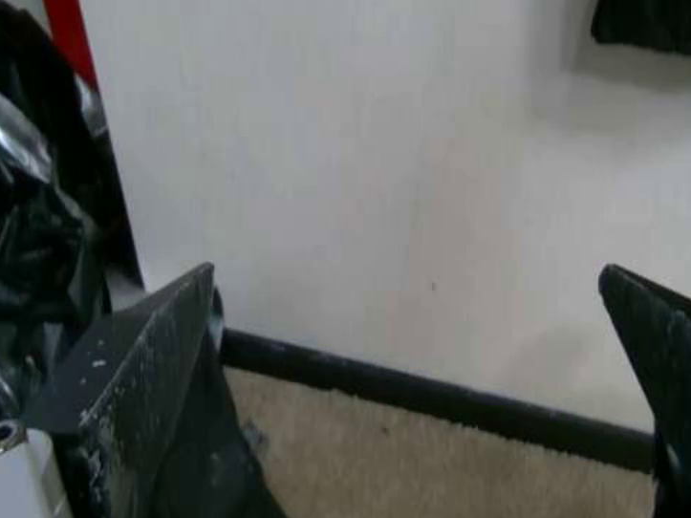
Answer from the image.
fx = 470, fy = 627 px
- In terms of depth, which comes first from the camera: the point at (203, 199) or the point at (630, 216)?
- The point at (630, 216)
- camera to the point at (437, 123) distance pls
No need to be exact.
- 41 cm
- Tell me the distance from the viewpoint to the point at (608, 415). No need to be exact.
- 55 cm
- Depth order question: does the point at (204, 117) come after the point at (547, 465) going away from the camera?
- No
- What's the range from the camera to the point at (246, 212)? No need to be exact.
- 51 cm
